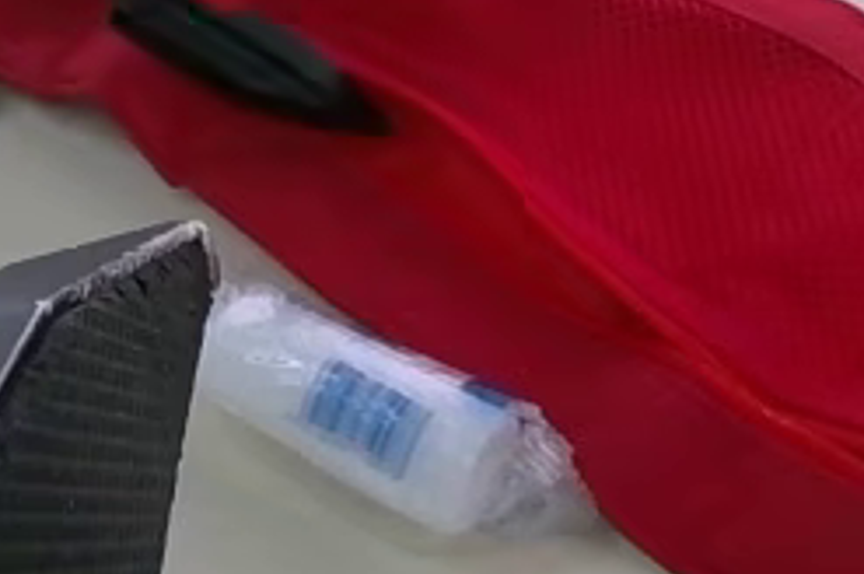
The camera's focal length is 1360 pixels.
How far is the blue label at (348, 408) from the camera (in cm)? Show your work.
Real span: about 2.4 cm
Endpoints: (311, 388), (416, 445)
Apparent span = sqrt((416 - 311)^2 + (445 - 388)^2) = 119 px
Depth = focal length * real span / apparent span = 1360 * 2.4 / 119 = 27.4 cm
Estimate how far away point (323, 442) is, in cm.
27.2
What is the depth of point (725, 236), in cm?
32.4
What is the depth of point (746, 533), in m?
0.264
